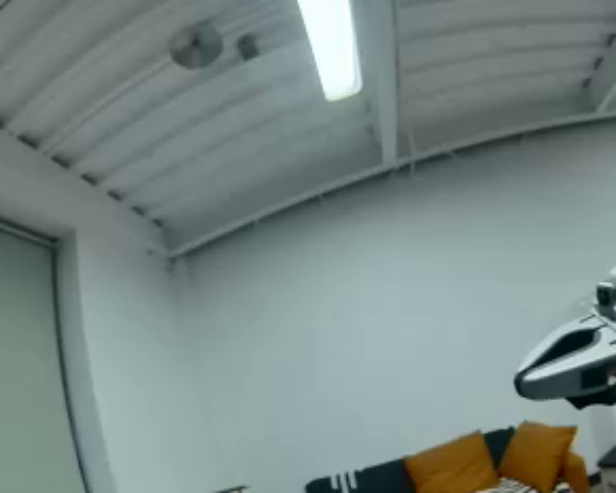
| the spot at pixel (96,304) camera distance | 1701 millimetres |
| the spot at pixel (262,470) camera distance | 1930 millimetres |
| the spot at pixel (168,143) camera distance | 1998 millimetres |
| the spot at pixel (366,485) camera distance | 1696 millimetres |
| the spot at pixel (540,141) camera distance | 2515 millimetres |
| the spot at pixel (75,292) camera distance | 1636 millimetres |
